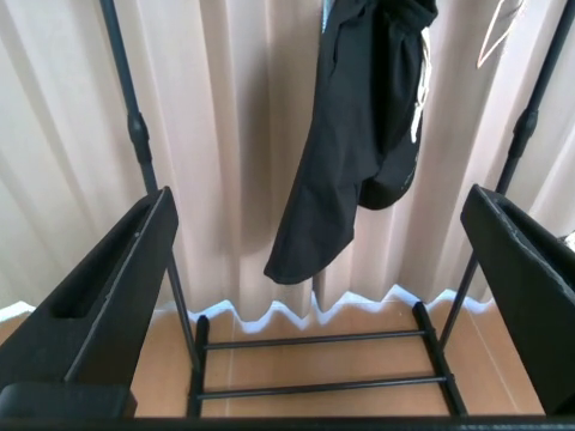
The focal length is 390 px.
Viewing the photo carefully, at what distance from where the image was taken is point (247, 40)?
82.9cm

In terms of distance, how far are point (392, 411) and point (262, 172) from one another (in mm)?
784

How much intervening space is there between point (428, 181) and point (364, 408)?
0.690m

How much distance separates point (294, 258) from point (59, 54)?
0.683 meters

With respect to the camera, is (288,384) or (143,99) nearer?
(143,99)

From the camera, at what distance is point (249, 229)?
1.137 meters

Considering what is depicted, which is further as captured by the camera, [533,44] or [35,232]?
[35,232]

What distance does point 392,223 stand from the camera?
117.8 centimetres

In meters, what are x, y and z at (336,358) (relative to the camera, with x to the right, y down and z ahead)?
(0.158, 0.465, 1.278)

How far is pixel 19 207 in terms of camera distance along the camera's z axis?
1122mm

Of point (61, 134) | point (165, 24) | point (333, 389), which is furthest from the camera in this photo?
point (333, 389)

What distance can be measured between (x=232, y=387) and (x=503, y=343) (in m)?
0.906

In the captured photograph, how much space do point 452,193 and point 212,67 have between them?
72.3cm

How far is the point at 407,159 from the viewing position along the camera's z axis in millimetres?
911

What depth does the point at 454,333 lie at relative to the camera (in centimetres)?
134.2

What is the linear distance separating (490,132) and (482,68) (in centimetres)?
18.8

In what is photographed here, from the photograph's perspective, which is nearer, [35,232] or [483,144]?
[483,144]

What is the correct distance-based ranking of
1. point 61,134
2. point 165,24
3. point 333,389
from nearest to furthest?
point 165,24, point 61,134, point 333,389

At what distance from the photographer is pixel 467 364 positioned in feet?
4.094

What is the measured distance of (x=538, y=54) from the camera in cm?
91.9

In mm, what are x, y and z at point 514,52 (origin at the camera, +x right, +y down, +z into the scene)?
(510, -368, 870)

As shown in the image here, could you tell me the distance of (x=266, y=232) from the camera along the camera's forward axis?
117.9 centimetres

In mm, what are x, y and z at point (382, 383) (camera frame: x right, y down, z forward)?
(290, 512, 1190)
